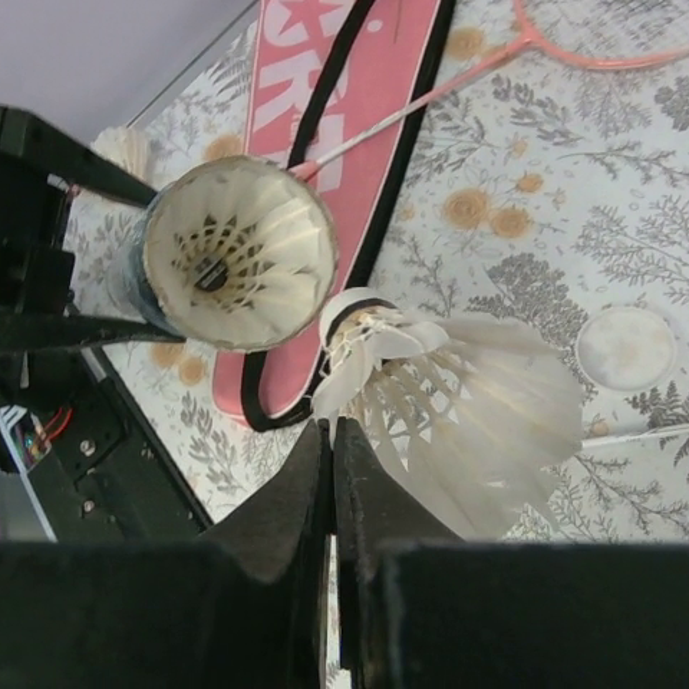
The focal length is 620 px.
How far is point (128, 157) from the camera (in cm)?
65.2
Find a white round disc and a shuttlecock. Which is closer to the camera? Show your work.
White round disc: pixel (625, 340), depth ≈ 44.4 cm
Shuttlecock: pixel (227, 273), depth ≈ 24.4 cm
Compare the depths: 24.4 < 44.4
Closer to the camera: shuttlecock
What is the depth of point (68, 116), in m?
0.763
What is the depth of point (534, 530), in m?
0.427
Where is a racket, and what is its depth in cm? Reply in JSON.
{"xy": [599, 35], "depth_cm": 53.6}
